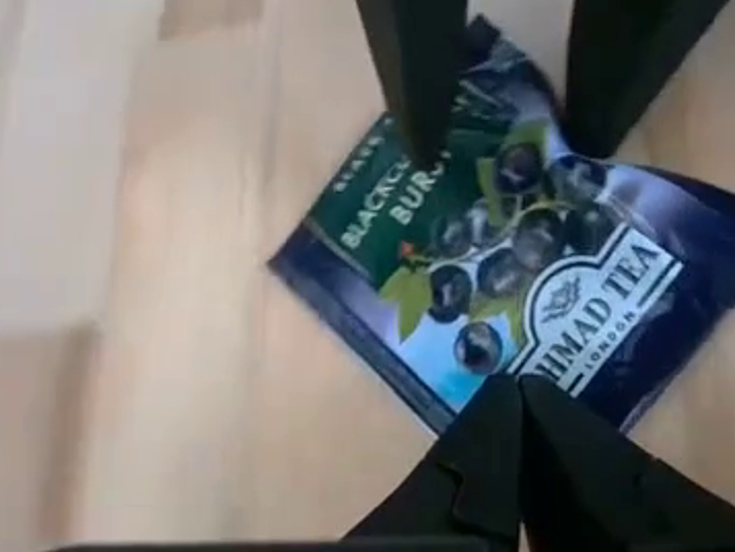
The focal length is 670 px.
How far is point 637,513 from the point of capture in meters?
0.058

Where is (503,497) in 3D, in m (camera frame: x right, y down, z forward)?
(0.013, 0.022, 0.064)

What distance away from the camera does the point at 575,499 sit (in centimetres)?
6.6

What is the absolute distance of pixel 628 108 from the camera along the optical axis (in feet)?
0.328

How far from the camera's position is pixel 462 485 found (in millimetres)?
66

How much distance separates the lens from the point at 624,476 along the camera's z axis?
66 millimetres

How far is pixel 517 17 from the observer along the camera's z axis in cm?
11.5

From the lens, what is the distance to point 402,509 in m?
0.062

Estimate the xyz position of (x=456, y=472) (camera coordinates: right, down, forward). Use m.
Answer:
(0.010, 0.021, 0.069)

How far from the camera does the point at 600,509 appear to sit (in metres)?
0.060

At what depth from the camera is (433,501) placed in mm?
63
